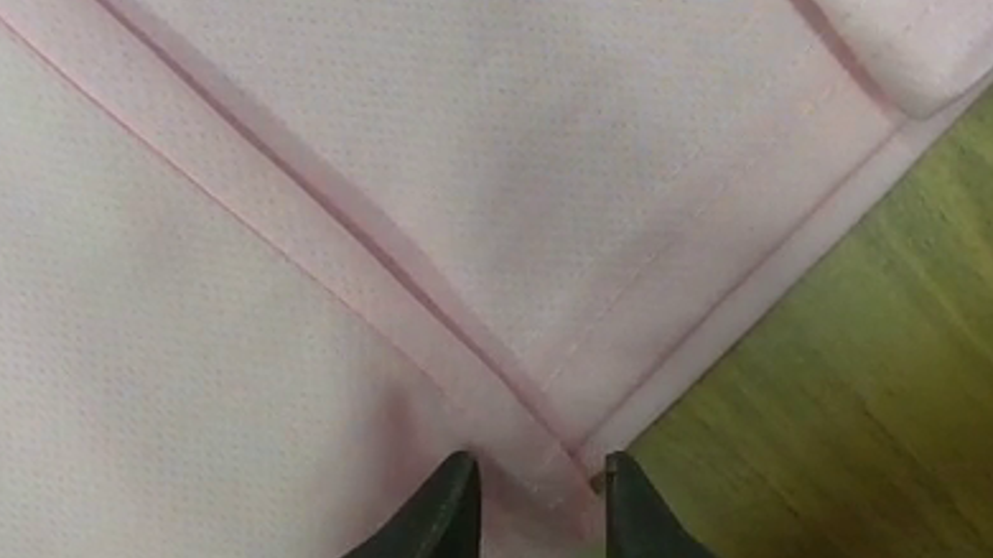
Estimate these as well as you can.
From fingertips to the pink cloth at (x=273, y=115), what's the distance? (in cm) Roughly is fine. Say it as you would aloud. six centimetres
